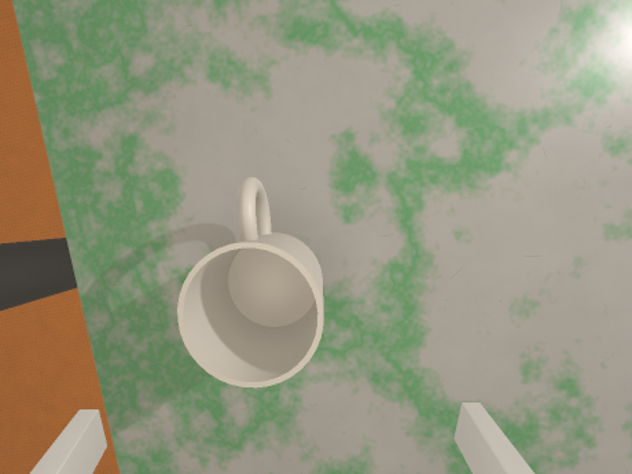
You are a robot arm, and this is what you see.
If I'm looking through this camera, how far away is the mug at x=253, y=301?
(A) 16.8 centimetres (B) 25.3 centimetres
(B) 25.3 centimetres
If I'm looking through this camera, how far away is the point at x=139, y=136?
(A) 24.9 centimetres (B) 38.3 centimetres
(A) 24.9 centimetres
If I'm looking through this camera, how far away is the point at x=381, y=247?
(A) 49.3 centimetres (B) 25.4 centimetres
(B) 25.4 centimetres
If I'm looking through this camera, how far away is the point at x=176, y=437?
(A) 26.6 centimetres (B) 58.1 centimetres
(A) 26.6 centimetres
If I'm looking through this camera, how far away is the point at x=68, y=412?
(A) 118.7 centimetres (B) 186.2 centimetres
(A) 118.7 centimetres
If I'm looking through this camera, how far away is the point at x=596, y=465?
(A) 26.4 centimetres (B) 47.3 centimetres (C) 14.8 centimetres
(A) 26.4 centimetres
